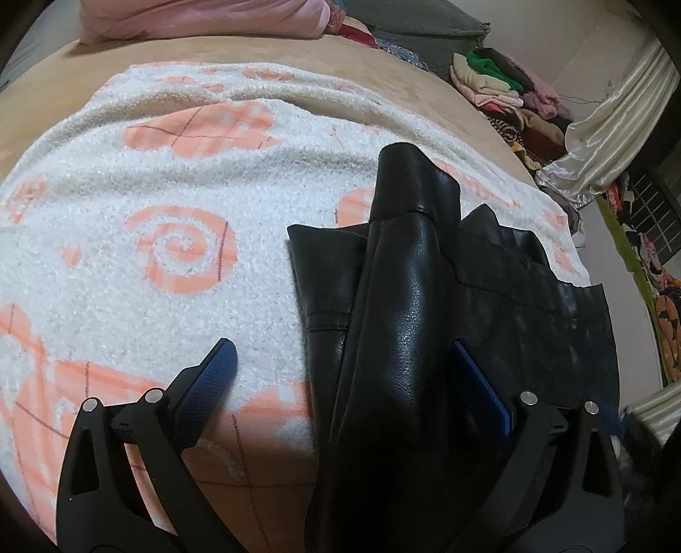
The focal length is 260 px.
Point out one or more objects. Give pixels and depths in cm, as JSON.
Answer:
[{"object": "white-and-peach fleece blanket", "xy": [141, 204], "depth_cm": 13.1}, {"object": "black leather jacket", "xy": [408, 323], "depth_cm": 9.3}]

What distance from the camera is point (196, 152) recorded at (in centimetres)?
16.6

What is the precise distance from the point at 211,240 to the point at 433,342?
5.12 inches

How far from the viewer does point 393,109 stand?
1.229 feet

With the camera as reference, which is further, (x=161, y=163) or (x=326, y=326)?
(x=161, y=163)

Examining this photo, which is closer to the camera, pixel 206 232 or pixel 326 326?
pixel 326 326

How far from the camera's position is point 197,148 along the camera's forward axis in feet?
0.554

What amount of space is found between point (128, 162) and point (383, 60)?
3.601ft

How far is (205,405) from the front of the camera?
8.0 cm

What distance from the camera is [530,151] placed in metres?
1.258

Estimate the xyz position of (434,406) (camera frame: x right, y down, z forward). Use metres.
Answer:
(0.037, 0.053, 0.090)

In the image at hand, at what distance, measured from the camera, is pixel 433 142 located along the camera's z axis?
0.350 meters

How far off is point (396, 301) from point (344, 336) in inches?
1.12

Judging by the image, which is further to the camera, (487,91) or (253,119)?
(487,91)

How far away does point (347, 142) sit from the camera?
252 millimetres

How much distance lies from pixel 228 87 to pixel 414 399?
0.316m

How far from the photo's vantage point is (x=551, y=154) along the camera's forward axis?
124.5cm

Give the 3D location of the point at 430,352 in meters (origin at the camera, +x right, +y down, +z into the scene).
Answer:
(0.034, 0.030, 0.092)
